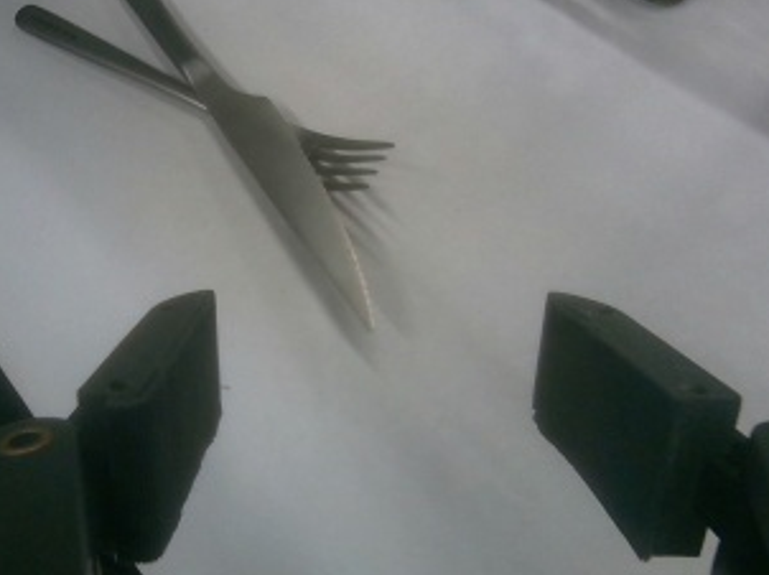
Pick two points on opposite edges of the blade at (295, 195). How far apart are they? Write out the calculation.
True size: about 1.7 cm
Edge pixels: (277, 209), (319, 179)
Size in the image = sqrt((319 - 277)^2 + (209 - 179)^2) = 52 px
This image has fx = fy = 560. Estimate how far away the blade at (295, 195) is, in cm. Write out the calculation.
Distance = focal length * true size / size in the image = 560 * 1.7 / 52 = 18.3 cm
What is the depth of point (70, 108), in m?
0.227
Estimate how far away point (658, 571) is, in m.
0.152
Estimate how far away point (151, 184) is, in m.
0.210
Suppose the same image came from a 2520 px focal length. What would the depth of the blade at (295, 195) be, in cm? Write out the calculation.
Distance = focal length * true size / size in the image = 2520 * 1.7 / 52 = 82.4 cm
